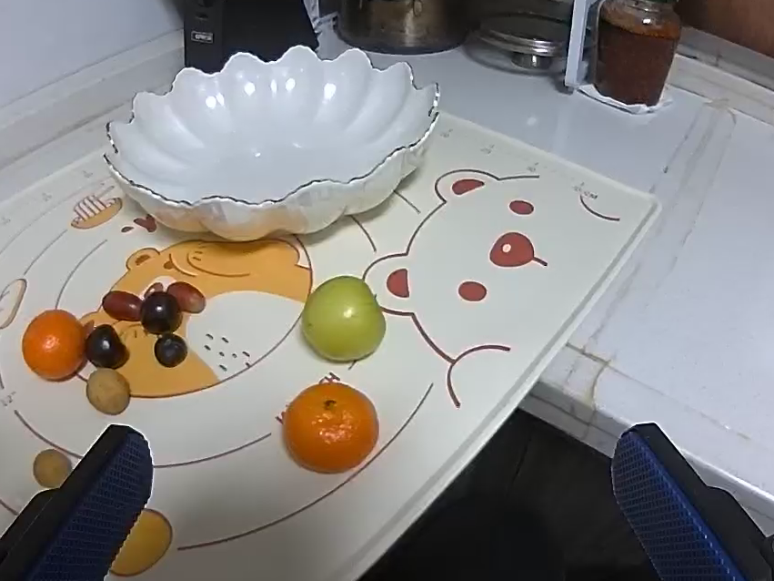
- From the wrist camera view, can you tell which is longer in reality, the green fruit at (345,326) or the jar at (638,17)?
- the jar
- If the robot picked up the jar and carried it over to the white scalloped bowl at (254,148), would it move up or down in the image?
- down
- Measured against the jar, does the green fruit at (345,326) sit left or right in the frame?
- left
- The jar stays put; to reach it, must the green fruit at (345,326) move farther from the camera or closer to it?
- farther
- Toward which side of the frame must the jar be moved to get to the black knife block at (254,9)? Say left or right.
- left
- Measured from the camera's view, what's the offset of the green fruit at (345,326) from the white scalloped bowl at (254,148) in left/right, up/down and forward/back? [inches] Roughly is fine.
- right 4 inches; down 6 inches; back 8 inches
